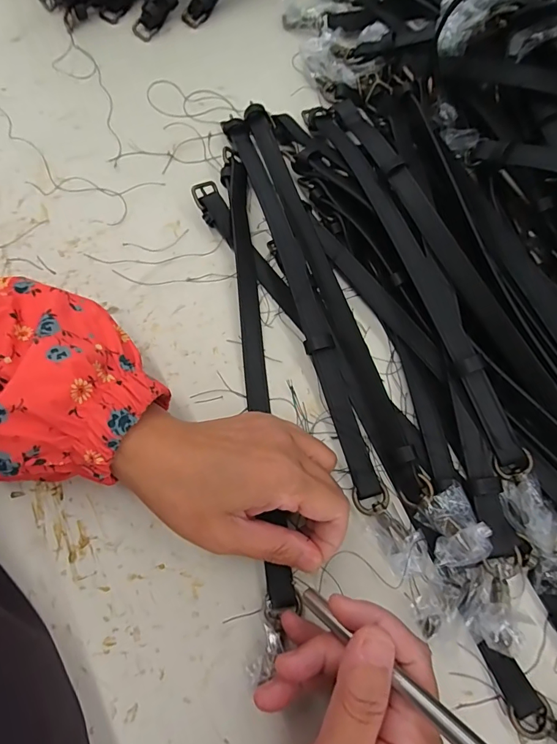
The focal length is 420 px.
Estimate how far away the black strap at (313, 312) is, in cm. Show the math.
Endpoints: (235, 118), (376, 503)
Real size ≈ 30.8 cm
Apparent size = √((376 − 235)² + (503 − 118)²) = 410 px
Distance = focal length × real size / apparent size = 420 × 30.8 / 410 = 31.6 cm
